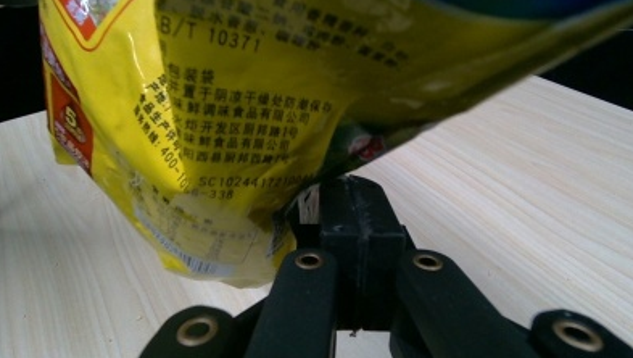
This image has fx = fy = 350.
Which of these two is further from the camera: the point at (385,253), the point at (588,249)? -> The point at (588,249).
At what distance from the camera does the point at (364,308) appear? Round it. -> Looks like 8 centimetres.
Does the point at (540,286) lie farther from the camera than the point at (388,233)? (yes/no) -> Yes.
From the camera, how far is the point at (517,237)? Round it. -> It's 27 centimetres away.
What's the distance to the point at (66,347) from the camera position? Round it. -> Close to 20 centimetres.
Estimate the distance that separates the point at (364,308) and the point at (540,286). Round it. -> Looks like 22 centimetres.
What's the length of the vector from the point at (588,249) to the point at (517,237)? Round it. -> Around 5 centimetres, point to point.
how far the point at (388,233) from the point at (66,347)
Round it. -> Roughly 23 centimetres.
